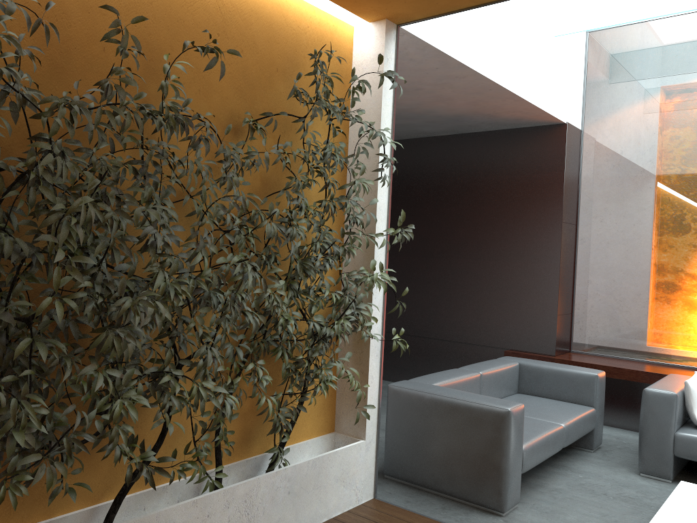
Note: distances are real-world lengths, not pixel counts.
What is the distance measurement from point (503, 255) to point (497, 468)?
3.31 metres

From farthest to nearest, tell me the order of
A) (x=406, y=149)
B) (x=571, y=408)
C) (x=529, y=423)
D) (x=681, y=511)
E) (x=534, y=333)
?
(x=406, y=149)
(x=534, y=333)
(x=571, y=408)
(x=529, y=423)
(x=681, y=511)

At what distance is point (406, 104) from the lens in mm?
5752

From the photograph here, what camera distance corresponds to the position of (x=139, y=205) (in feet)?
8.17

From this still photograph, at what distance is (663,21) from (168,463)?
6.15 metres

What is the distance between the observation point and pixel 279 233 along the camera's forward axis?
3.42 metres

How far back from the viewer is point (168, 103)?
2683 mm

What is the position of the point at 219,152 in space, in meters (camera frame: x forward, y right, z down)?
(2.67, -0.57, -0.48)

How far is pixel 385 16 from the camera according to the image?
12.1 ft

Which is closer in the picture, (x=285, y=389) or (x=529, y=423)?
(x=285, y=389)

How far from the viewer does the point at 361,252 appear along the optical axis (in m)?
3.78

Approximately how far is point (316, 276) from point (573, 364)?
3475 millimetres

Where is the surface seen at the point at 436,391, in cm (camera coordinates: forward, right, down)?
(400, 58, 86)

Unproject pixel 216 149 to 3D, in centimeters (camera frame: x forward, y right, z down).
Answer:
(306, -67, -57)

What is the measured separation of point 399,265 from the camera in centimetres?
743

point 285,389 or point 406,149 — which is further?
point 406,149

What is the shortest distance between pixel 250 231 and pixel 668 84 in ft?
17.1

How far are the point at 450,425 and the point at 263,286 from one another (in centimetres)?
184

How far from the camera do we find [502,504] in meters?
3.65

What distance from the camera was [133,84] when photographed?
2272 millimetres

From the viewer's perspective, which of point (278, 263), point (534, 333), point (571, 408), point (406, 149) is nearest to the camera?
point (278, 263)

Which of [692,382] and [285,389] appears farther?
[692,382]

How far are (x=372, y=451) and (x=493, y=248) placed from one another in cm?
348
